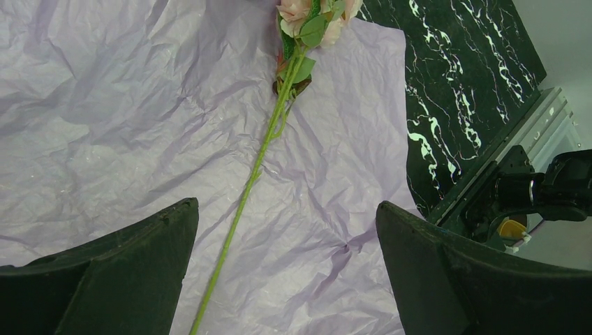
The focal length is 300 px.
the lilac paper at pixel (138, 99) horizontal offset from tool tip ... left 5.5 inches
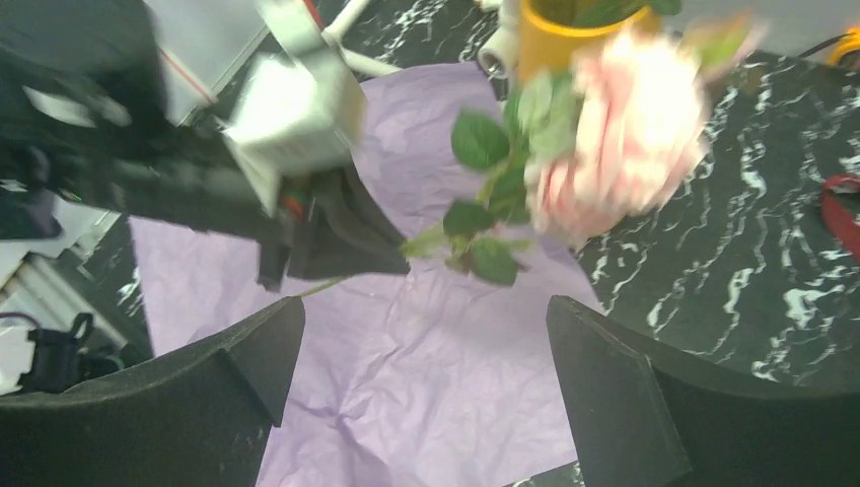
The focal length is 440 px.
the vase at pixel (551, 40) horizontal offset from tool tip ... right 3.4 inches
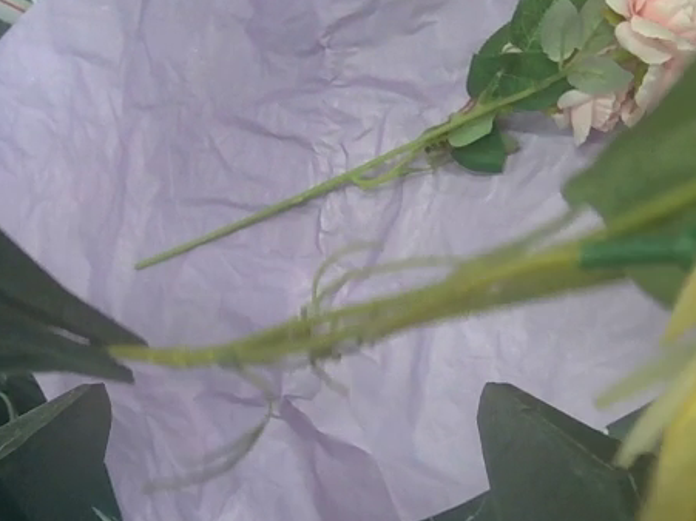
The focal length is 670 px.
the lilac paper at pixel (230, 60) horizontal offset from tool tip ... left 1.7 inches
